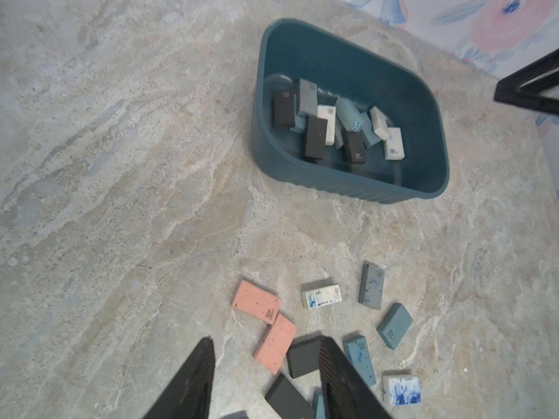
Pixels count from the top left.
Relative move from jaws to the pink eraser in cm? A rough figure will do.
1 right; 12 down; 8 forward

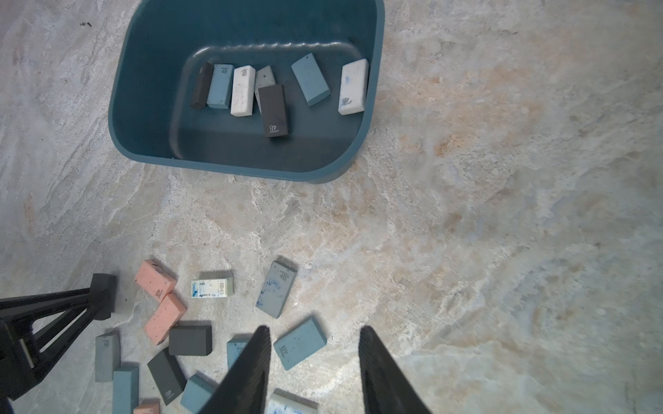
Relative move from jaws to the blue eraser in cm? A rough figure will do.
2 left; 11 down; 7 forward

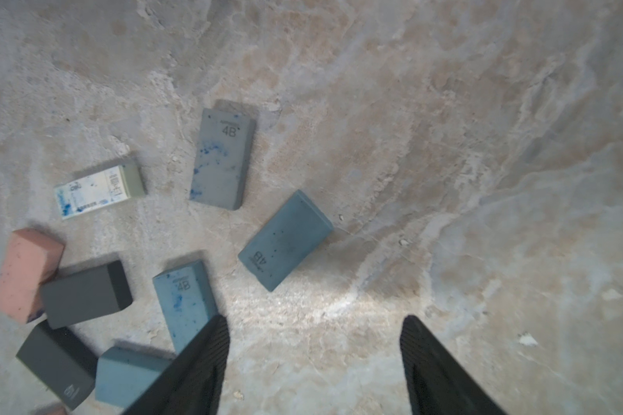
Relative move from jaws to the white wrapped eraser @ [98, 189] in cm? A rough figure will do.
11 left; 2 up; 6 forward

